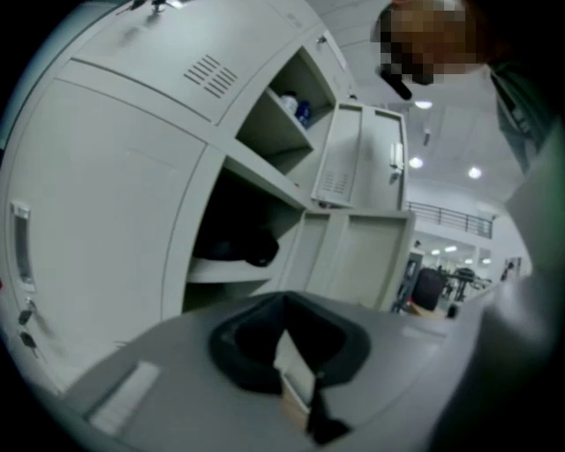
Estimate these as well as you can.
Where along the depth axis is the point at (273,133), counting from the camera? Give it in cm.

Approx. 39.7 cm.

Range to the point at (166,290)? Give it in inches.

Approx. 5.4 in.

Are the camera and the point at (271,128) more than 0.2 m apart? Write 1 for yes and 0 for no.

1

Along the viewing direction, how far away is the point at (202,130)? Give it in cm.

Approx. 13.4 cm.

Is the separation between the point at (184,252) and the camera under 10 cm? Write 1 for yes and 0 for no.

0

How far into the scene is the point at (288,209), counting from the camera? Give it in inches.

Approx. 16.1 in.

